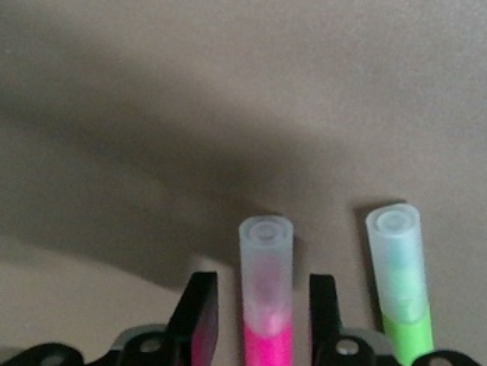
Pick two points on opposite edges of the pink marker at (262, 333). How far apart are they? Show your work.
Real size ~ 1.5 cm
Endpoints: (244, 334), (293, 333)
Size in pixels = sqrt((293 - 244)**2 + (334 - 333)**2) = 49 px
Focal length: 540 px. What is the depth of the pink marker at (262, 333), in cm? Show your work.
Depth = focal length * real size / size in pixels = 540 * 1.5 / 49 = 16.5 cm
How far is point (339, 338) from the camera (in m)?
0.122
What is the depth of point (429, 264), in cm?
17.0
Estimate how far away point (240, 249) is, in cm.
15.6
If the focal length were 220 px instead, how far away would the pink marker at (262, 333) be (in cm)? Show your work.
Depth = focal length * real size / size in pixels = 220 * 1.5 / 49 = 6.7 cm
